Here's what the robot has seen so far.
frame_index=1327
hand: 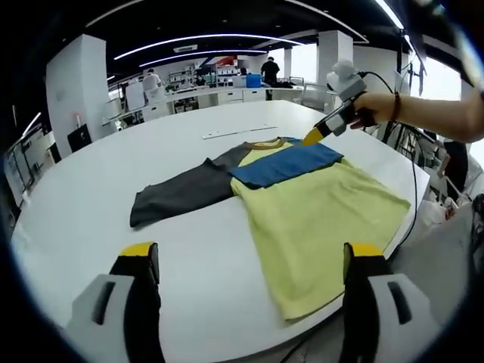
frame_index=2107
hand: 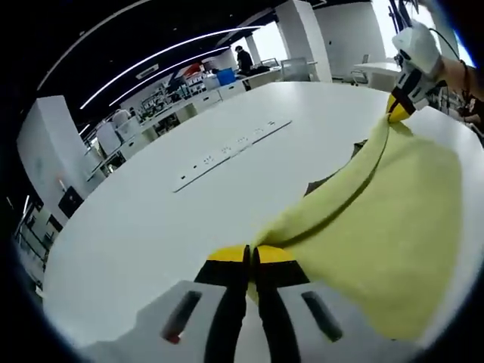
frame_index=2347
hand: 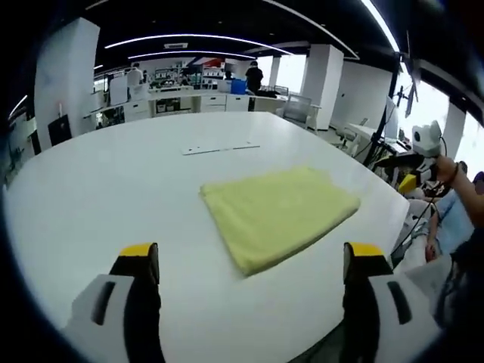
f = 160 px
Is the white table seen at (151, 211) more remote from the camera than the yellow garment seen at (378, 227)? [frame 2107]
yes
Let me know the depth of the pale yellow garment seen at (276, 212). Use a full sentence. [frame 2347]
From the look of it, the pale yellow garment seen at (276, 212) is 0.328 metres from the camera.
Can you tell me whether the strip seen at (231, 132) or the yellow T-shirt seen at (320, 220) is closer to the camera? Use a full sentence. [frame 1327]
When the strip seen at (231, 132) and the yellow T-shirt seen at (320, 220) are compared by distance to the camera, the closer is the yellow T-shirt.
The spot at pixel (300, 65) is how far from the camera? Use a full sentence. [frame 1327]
The image puts the spot at pixel (300, 65) at a depth of 4.722 metres.
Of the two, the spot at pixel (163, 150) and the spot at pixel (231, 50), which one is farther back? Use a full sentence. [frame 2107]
Between the spot at pixel (231, 50) and the spot at pixel (163, 150), the one that lies farther from the camera is the spot at pixel (231, 50).
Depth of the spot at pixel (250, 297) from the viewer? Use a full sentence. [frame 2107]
The distance between the lens and the spot at pixel (250, 297) is 0.105 metres.
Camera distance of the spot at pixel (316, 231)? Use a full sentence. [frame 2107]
The distance from the camera to the spot at pixel (316, 231) is 0.136 metres.
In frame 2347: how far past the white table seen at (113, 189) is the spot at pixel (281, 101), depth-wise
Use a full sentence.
Relative to the camera, the spot at pixel (281, 101) is deeper than the white table seen at (113, 189) by 2.872 metres.
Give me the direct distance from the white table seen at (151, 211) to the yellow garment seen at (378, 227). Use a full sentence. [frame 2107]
The real-world distance between the white table seen at (151, 211) and the yellow garment seen at (378, 227) is approximately 0.333 metres.
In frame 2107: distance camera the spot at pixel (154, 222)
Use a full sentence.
Relative to the camera, the spot at pixel (154, 222) sits at a depth of 0.225 metres.
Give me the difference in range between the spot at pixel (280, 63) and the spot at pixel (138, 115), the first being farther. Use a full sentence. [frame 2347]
From the viewpoint, the spot at pixel (280, 63) is farther than the spot at pixel (138, 115) by approximately 3.501 metres.
